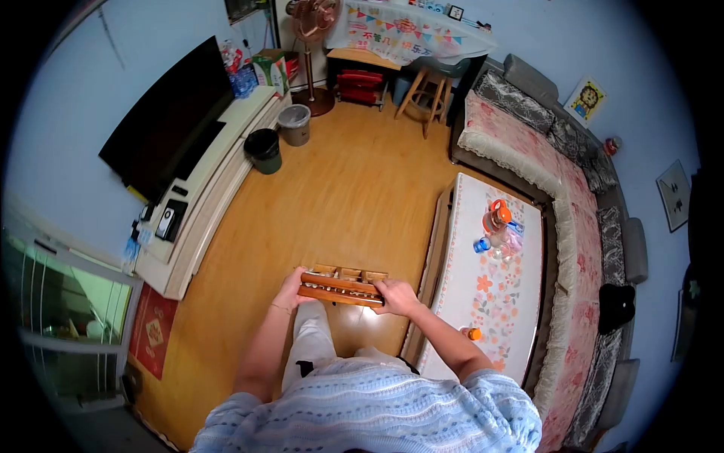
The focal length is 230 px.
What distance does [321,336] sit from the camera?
80.2cm

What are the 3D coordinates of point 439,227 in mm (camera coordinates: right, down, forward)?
(550, -1, 1425)

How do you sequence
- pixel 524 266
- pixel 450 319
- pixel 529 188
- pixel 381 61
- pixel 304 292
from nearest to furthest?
1. pixel 304 292
2. pixel 450 319
3. pixel 524 266
4. pixel 381 61
5. pixel 529 188

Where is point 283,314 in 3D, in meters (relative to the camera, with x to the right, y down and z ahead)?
(-0.162, 0.199, 0.487)

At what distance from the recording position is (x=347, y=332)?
1.257m

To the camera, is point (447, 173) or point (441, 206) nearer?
point (441, 206)

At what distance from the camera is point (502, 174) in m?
1.511

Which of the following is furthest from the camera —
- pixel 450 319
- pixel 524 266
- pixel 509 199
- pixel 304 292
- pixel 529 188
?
pixel 529 188

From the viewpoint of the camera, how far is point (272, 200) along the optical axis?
1550 millimetres

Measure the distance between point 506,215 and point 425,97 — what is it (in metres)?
1.376

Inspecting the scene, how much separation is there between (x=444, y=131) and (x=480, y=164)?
1.679ft

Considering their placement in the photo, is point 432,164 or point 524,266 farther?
point 432,164

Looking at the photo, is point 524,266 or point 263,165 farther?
point 263,165

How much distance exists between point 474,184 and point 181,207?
168.7 cm

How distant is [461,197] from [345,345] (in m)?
1.071

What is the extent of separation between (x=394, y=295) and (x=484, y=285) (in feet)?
2.397

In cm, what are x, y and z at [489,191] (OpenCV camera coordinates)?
(81.6, -21.3, 121.0)

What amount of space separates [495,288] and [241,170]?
1781mm

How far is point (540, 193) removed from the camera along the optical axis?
153.4 centimetres

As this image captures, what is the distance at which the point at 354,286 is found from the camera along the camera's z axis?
60.9 centimetres

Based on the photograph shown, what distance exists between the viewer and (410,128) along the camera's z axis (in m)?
1.818

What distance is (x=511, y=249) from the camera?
106.0cm

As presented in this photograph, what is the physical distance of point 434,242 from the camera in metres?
1.403
